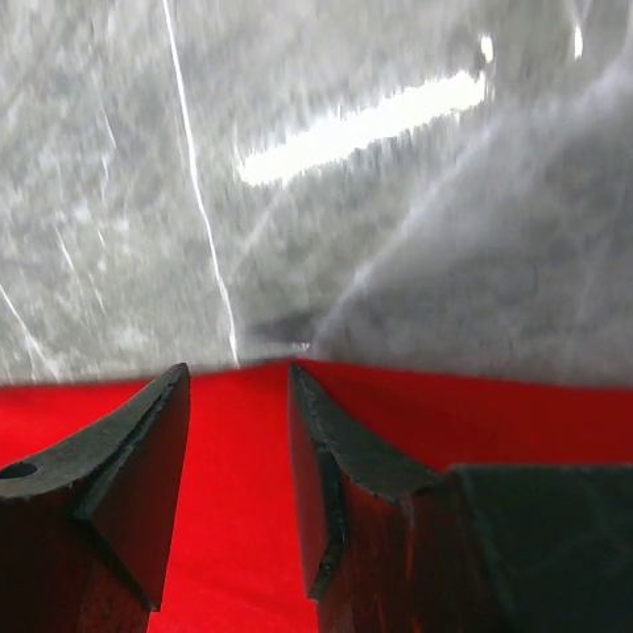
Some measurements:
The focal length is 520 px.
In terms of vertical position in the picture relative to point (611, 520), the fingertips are further up.
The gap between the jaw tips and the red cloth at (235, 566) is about 0.11 m.
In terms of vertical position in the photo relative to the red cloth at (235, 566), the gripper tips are further up.
